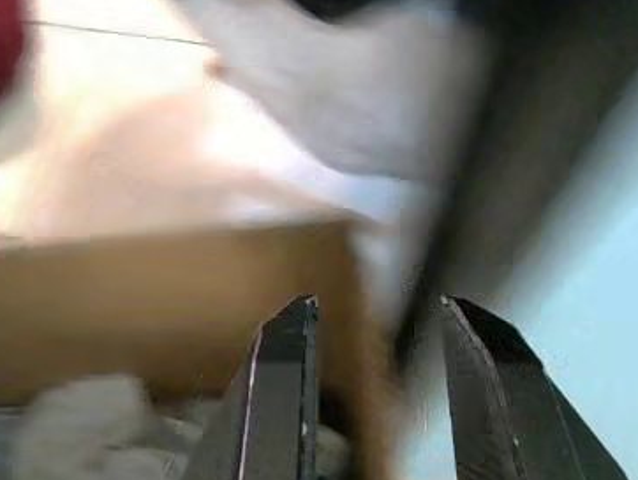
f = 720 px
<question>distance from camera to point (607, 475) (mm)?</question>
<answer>75 millimetres</answer>
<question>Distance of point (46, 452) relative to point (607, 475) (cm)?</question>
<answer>55 centimetres</answer>
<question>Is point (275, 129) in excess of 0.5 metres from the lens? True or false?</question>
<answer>true</answer>
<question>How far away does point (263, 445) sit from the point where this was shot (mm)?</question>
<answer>77 millimetres</answer>
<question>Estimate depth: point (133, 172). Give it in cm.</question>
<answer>86 centimetres</answer>
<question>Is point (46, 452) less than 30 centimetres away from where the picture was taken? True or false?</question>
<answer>false</answer>
